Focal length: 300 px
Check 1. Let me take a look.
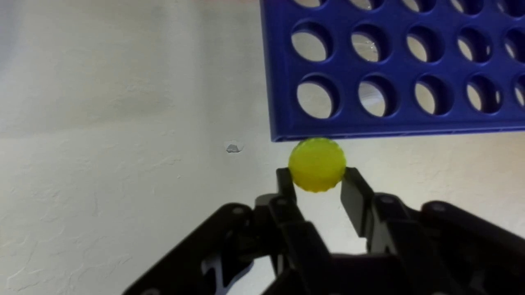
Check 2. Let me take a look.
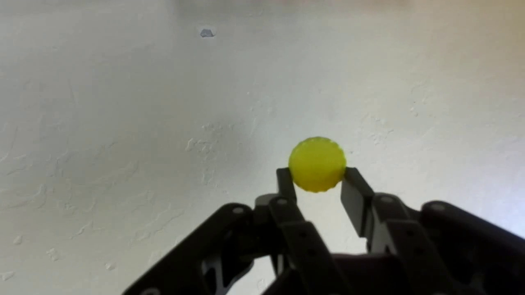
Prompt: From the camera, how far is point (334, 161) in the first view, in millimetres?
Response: 162

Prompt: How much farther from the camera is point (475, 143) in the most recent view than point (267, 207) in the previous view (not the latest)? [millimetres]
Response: 260

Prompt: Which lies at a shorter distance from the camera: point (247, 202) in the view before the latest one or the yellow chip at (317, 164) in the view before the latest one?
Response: yellow chip at (317, 164) in the view before the latest one

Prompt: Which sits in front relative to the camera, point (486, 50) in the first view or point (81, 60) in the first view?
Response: point (486, 50) in the first view

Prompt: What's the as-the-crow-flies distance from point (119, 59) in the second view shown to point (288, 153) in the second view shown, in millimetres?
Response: 186

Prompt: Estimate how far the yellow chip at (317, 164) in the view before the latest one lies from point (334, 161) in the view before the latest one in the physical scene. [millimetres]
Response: 10

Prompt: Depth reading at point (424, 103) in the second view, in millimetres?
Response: 368

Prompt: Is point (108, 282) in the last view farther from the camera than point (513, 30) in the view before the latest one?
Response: yes

